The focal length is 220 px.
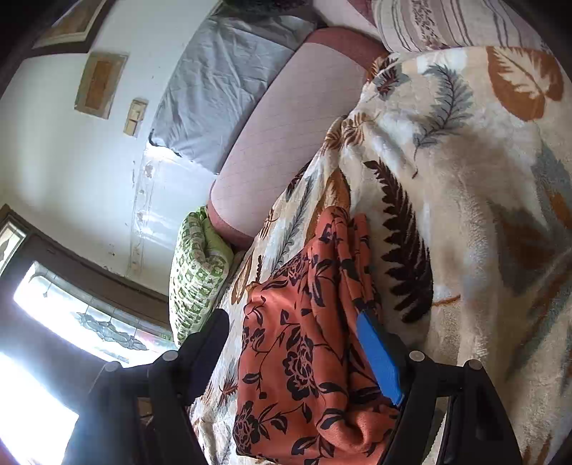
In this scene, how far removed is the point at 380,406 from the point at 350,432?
24mm

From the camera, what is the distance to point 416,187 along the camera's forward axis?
18.3cm

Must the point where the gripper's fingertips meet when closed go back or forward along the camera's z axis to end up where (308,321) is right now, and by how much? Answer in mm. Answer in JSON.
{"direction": "forward", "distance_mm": 50}

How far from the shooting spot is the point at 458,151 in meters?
0.120

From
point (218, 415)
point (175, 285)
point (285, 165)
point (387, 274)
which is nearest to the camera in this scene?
point (387, 274)

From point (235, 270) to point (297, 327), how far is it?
0.531 m

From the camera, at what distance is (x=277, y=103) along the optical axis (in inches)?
19.65

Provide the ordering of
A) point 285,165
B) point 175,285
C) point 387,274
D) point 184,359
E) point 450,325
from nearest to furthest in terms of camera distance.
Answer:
point 184,359, point 450,325, point 387,274, point 285,165, point 175,285

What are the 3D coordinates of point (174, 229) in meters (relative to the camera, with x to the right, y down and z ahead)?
(-0.636, -0.118, 1.078)

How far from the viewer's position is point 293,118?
1.637 ft

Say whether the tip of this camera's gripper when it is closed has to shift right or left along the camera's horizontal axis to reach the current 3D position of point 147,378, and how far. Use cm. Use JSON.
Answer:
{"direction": "left", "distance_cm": 5.4}

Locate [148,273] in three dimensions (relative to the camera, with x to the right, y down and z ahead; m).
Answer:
(-0.996, 0.157, 1.299)

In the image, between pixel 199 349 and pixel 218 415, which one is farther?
pixel 218 415

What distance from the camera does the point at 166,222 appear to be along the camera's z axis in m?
1.046

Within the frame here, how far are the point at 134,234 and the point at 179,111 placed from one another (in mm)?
838

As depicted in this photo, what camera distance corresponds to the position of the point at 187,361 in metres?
0.070

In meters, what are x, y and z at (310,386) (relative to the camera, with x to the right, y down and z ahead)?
(0.018, 0.120, 0.168)

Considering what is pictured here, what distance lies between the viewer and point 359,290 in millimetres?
169

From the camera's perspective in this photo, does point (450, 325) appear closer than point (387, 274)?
Yes

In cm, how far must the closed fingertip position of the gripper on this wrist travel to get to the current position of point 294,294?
14.0

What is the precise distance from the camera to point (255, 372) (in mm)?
228

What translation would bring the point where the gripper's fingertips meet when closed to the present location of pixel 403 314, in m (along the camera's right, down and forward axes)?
(0.094, 0.017, 0.033)

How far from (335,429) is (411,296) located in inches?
4.77

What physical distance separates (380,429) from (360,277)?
124mm

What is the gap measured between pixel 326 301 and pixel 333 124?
0.433 meters

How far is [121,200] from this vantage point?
928 millimetres

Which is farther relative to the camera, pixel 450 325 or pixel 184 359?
pixel 450 325
